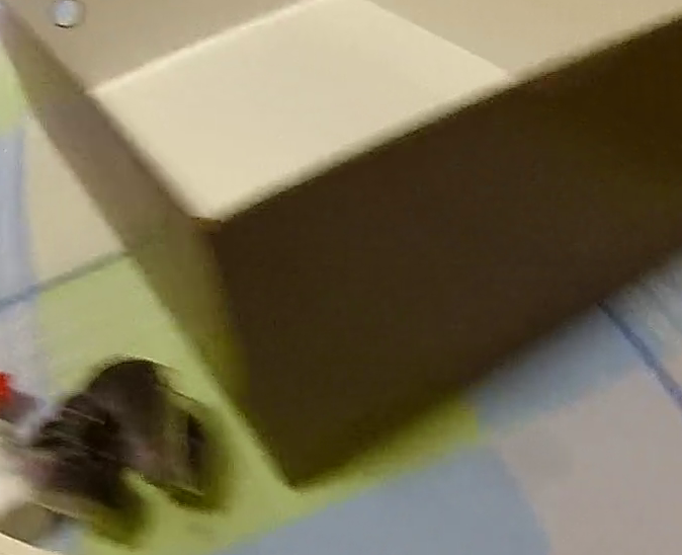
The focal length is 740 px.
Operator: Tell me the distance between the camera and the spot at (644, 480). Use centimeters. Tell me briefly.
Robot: The camera depth at the spot at (644, 480) is 24.1 cm.
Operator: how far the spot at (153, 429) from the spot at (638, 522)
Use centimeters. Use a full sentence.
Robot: Measured in 3D, the distance from the spot at (153, 429) to the spot at (638, 522) is 16.7 cm.
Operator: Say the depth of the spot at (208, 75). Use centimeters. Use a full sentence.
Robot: From the look of it, the spot at (208, 75) is 47.1 cm from the camera.
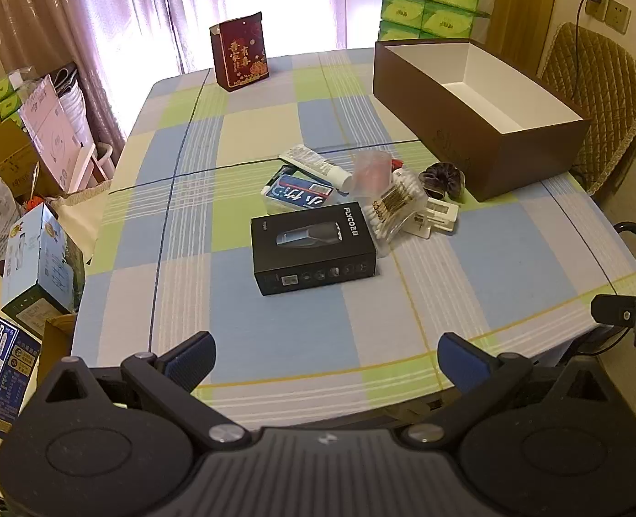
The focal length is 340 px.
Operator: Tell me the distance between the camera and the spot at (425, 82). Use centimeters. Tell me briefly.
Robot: The camera depth at the spot at (425, 82) is 45.9 cm.
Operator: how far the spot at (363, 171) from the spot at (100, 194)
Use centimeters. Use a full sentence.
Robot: Measured in 3D, the distance from the spot at (363, 171) to the spot at (100, 194) is 86.8 cm.
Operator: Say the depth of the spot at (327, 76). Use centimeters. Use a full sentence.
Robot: From the look of it, the spot at (327, 76) is 68.7 cm from the camera.
